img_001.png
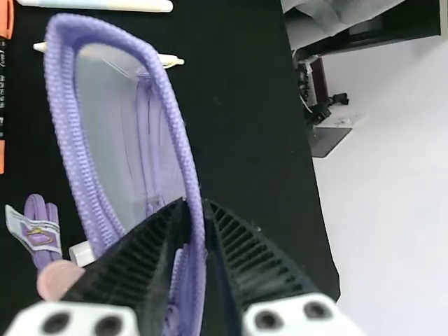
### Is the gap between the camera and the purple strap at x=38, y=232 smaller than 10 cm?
Nope

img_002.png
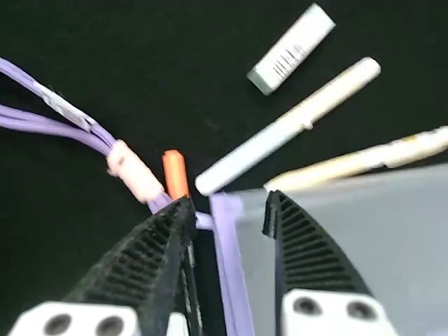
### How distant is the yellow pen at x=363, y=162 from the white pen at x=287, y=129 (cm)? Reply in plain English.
distance from the white pen at x=287, y=129 to the yellow pen at x=363, y=162 is roughly 5.6 cm

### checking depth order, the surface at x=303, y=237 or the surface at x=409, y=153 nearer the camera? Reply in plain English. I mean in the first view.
Looking at the surface at x=303, y=237 and the surface at x=409, y=153, what sits nearer the lens is the surface at x=303, y=237.

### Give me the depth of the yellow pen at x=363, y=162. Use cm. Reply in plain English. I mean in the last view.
The yellow pen at x=363, y=162 lies at roughly 21.1 cm from the camera.

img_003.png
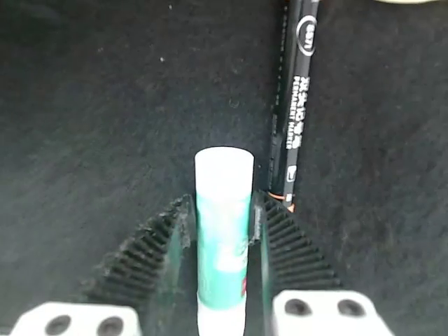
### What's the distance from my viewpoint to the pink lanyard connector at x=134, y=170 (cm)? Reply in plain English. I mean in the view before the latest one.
The camera sees the pink lanyard connector at x=134, y=170 at a depth of 18.4 cm.

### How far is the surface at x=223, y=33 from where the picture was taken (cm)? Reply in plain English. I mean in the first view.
Looking through the camera, the surface at x=223, y=33 is about 39.8 cm away.

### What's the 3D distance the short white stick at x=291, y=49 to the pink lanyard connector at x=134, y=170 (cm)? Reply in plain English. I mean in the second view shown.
A string stretched from the short white stick at x=291, y=49 to the pink lanyard connector at x=134, y=170 would measure 12.2 cm.

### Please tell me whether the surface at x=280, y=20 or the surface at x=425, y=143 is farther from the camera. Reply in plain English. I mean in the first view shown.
Comparing the surface at x=280, y=20 with the surface at x=425, y=143, the object at greater depth is the surface at x=425, y=143.

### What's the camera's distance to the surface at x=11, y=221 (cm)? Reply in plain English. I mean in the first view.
In camera coordinates, the surface at x=11, y=221 has a depth of 25.2 cm.

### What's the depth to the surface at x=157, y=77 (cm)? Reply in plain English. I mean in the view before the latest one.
The surface at x=157, y=77 sits 20.0 cm from the camera.

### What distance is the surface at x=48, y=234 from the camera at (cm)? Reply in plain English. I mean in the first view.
Relative to the camera, the surface at x=48, y=234 sits at a depth of 27.0 cm.

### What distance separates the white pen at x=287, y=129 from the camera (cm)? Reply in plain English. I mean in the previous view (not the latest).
The distance between the lens and the white pen at x=287, y=129 is 20.4 cm.

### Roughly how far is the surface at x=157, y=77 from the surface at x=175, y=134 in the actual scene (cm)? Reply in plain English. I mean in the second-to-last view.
The distance of the surface at x=157, y=77 from the surface at x=175, y=134 is about 3.8 cm.

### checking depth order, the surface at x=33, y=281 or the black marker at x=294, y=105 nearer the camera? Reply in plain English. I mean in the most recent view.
Of the surface at x=33, y=281 and the black marker at x=294, y=105, the shallower in depth is the black marker at x=294, y=105.

